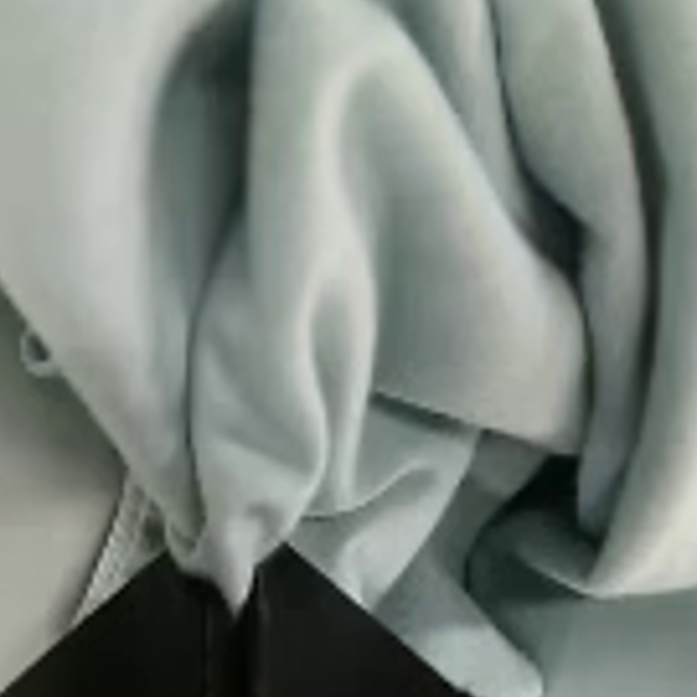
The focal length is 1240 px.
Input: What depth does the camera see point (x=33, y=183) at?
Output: 12.8 cm
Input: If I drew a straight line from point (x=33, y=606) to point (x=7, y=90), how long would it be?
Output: 7.9 cm
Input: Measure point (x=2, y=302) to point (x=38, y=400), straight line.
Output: 1.6 cm
